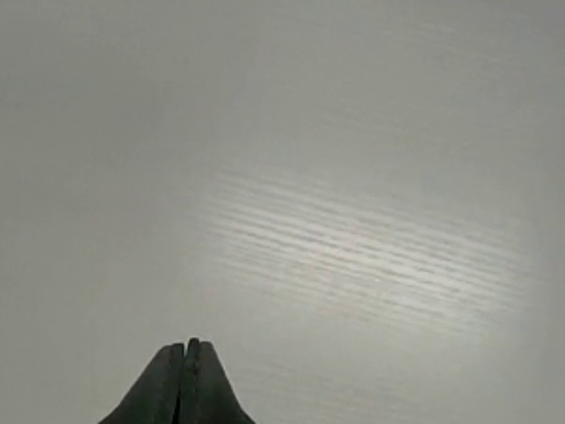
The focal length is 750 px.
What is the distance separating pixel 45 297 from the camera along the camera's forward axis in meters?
0.344

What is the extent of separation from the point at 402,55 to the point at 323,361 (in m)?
0.165

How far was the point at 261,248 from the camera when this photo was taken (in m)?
0.365

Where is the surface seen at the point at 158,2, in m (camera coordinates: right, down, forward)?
(-0.065, -0.108, 0.389)

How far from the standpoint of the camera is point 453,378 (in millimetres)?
362

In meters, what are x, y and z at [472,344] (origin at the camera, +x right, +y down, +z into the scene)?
(0.092, 0.065, 0.367)

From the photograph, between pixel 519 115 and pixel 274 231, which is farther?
pixel 519 115

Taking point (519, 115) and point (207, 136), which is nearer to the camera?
point (207, 136)

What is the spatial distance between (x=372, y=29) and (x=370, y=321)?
0.505ft

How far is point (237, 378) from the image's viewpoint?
34.8cm

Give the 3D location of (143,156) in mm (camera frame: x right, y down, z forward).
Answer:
(-69, -27, 368)

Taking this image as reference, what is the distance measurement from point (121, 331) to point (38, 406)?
5.2 cm

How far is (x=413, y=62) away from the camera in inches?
15.76

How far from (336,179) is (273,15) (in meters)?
0.093

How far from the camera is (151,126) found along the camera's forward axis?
0.372m

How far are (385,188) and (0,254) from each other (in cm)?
19.2

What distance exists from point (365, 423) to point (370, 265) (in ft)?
0.250

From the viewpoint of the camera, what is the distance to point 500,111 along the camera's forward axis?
1.313ft

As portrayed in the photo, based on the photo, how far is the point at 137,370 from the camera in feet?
1.122

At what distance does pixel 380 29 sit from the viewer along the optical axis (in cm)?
40.3

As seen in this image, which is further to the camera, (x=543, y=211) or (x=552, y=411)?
(x=543, y=211)
